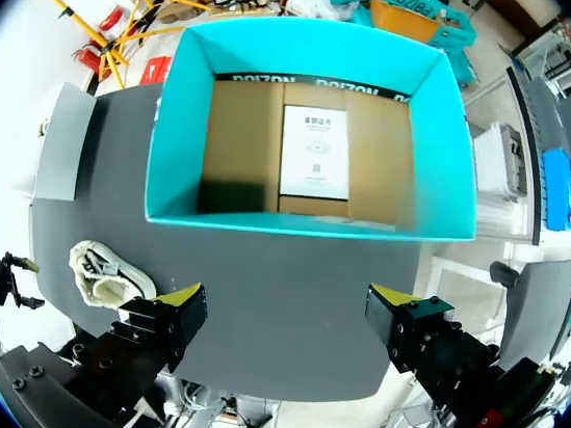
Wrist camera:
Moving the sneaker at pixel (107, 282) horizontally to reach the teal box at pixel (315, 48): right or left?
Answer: Right
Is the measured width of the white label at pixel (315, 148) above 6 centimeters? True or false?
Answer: True
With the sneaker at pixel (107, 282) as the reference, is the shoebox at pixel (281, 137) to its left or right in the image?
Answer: Right
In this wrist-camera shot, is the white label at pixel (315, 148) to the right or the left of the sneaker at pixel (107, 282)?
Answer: Right
